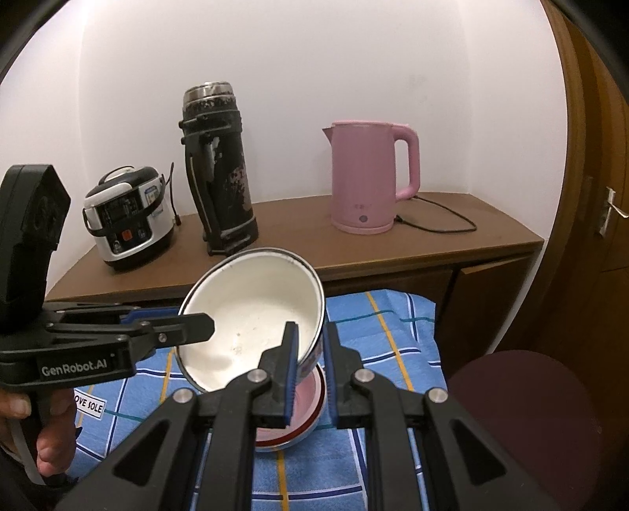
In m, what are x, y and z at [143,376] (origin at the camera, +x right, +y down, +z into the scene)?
(-0.227, 0.151, 0.255)

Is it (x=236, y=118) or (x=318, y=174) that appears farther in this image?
(x=318, y=174)

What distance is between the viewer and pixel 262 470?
0.168m

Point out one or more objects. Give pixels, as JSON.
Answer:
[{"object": "cloth label", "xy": [89, 405]}]

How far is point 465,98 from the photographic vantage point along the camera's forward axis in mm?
506

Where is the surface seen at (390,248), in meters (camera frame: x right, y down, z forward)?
(0.147, -0.035, 0.403)

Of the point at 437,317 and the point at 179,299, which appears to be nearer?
the point at 179,299

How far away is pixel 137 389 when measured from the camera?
237 millimetres

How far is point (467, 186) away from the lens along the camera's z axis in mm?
668

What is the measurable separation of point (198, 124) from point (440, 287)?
1.654 feet

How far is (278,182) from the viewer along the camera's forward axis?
645 mm

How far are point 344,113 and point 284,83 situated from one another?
0.182 metres

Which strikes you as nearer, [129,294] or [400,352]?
[400,352]

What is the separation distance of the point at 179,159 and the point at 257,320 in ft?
2.081

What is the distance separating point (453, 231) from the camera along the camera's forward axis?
0.432 m

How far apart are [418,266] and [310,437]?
0.313m

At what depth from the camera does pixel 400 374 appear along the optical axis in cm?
24.6

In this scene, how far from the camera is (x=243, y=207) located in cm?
42.8
